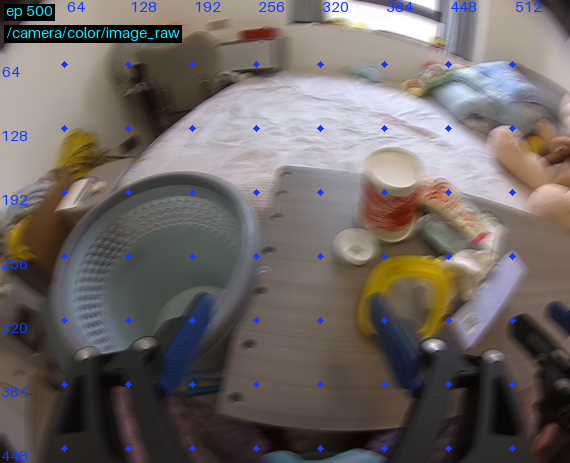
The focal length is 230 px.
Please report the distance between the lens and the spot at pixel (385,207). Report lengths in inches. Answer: 7.7 in.
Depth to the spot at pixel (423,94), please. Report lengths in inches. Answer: 43.6 in.
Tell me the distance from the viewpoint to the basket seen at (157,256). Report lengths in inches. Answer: 14.3 in.
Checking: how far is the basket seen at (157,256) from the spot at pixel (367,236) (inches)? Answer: 13.4 in.
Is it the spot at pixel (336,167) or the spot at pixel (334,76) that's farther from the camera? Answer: The spot at pixel (334,76).
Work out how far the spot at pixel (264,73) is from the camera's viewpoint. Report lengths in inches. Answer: 47.6 in.
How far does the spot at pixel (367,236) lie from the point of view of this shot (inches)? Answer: 9.2 in.
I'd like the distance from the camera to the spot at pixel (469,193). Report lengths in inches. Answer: 18.2 in.
